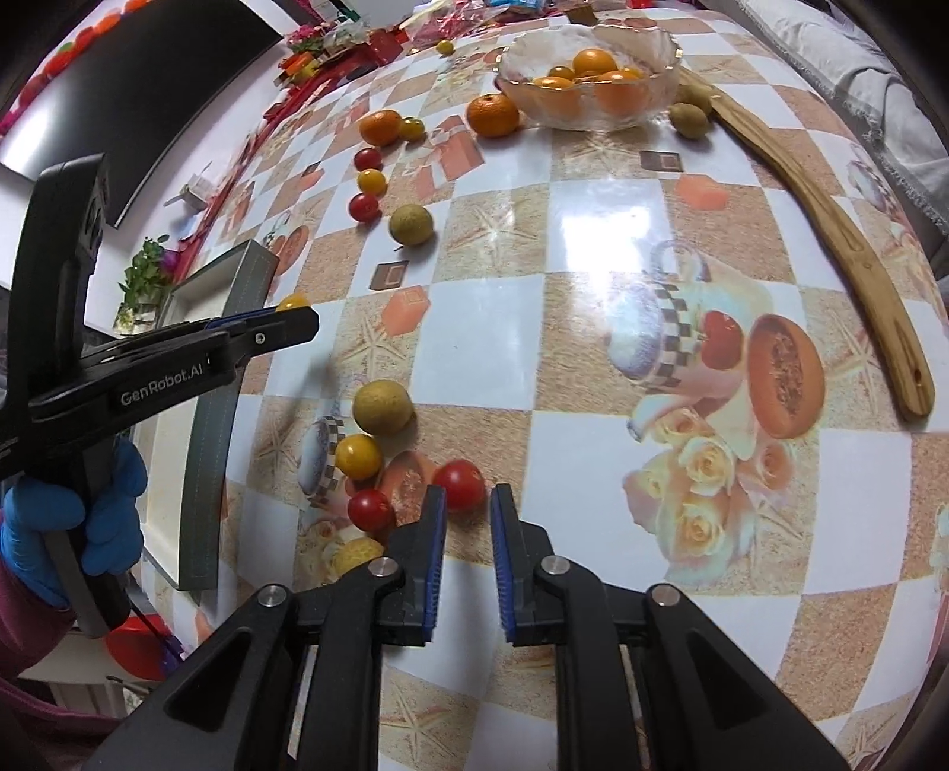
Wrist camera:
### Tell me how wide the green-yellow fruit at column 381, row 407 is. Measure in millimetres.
Roughly 28 millimetres.

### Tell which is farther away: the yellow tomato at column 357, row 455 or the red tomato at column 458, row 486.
It's the yellow tomato.

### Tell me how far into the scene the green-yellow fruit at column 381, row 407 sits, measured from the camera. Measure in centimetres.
About 15.5 centimetres.

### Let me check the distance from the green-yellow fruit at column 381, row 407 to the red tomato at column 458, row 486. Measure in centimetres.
~4.9 centimetres

